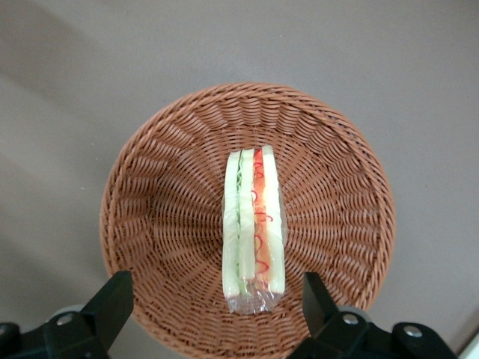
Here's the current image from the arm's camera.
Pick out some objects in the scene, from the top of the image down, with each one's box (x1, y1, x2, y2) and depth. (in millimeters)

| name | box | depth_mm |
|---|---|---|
| brown wicker basket | [100, 83, 395, 358] | 329 |
| wrapped sandwich | [222, 145, 286, 314] | 241 |

